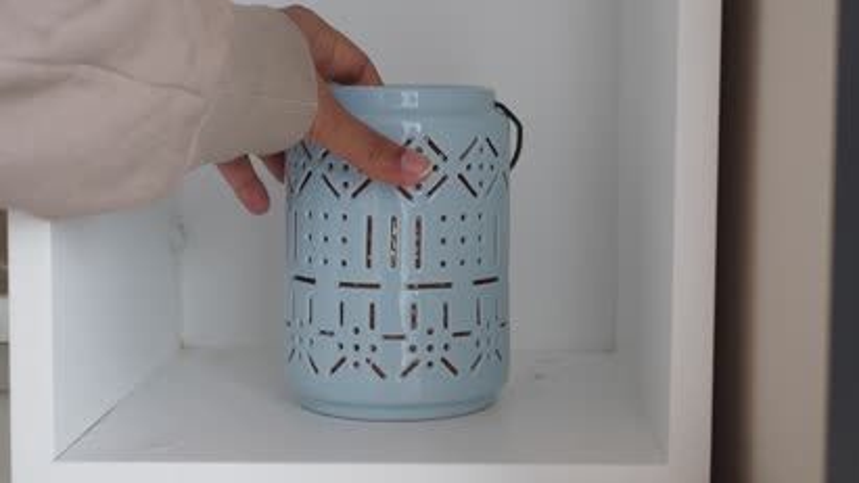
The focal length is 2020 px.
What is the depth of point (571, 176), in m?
1.274
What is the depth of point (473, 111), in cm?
105.8
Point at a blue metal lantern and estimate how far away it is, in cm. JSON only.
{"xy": [402, 262], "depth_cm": 105.1}
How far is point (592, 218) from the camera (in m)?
1.275
